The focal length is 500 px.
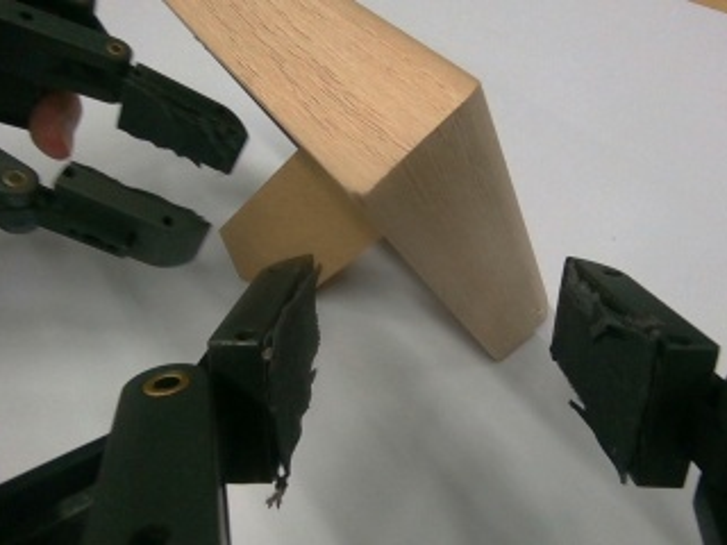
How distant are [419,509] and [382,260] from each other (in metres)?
0.100

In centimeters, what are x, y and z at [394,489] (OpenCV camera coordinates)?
(1.0, 6.9, 15.6)

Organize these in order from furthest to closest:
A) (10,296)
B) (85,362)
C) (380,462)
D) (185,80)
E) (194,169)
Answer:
(185,80) > (194,169) > (10,296) > (85,362) > (380,462)

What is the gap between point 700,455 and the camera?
67 millimetres

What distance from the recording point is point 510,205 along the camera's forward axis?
0.107m

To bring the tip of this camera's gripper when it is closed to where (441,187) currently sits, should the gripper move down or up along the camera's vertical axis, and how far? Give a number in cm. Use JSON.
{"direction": "up", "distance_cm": 2.2}

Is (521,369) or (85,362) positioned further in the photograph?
(85,362)

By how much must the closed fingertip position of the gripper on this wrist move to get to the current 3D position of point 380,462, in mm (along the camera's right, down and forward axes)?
(-9, 56, 50)

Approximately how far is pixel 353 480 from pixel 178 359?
8.2 cm

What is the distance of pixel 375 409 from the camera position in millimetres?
172

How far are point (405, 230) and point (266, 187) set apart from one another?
0.292 feet

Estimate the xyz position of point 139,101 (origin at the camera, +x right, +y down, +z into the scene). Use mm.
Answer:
(-71, -55, 161)

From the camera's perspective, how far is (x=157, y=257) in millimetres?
147

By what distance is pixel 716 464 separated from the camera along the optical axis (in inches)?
2.51

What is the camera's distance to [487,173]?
0.093m

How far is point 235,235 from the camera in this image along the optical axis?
0.188 meters

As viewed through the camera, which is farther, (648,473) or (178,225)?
(178,225)

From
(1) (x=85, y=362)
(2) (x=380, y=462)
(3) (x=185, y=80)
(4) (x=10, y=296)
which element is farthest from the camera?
(3) (x=185, y=80)

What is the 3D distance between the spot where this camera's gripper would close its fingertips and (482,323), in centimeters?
3.9

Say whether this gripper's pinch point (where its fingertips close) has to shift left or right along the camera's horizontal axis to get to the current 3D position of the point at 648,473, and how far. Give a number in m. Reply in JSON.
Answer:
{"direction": "right", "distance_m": 0.029}

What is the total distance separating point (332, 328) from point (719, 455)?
14.4cm

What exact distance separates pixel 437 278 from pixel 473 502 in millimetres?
84

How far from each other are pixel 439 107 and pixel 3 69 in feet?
0.493

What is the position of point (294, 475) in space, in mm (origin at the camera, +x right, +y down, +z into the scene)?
(-22, 66, 162)

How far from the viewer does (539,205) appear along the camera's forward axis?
22.2 centimetres

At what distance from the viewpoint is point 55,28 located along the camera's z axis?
0.499 feet

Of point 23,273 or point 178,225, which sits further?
point 23,273
